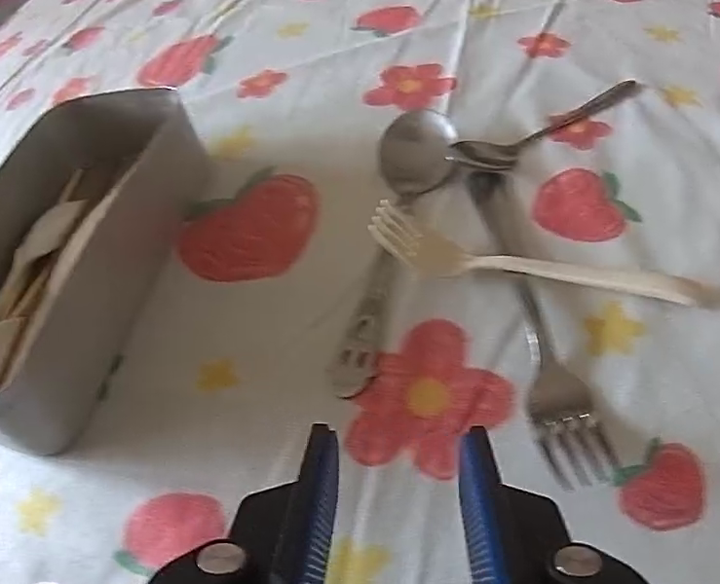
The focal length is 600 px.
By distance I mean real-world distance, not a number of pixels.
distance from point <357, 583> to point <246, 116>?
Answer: 11.6 inches
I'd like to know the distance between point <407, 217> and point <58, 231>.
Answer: 8.1 inches
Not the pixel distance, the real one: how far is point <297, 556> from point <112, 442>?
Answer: 7.8 inches
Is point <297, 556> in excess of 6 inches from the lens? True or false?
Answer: false
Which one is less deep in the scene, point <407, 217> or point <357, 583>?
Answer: point <357, 583>
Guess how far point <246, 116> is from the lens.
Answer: 14.9 inches
